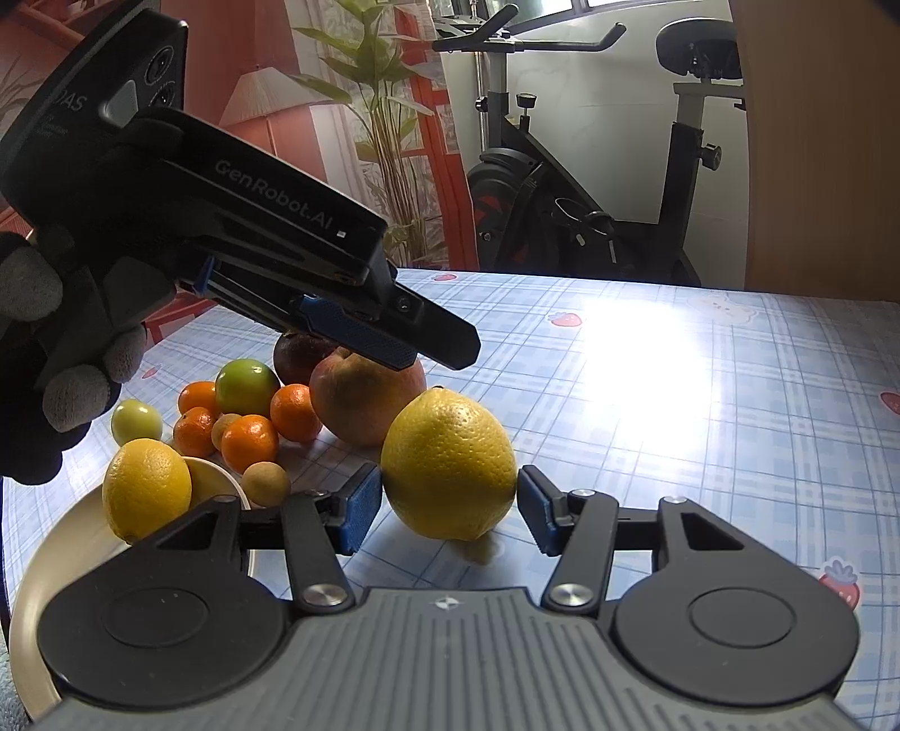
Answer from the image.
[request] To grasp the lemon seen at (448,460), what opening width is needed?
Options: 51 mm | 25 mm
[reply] 51 mm
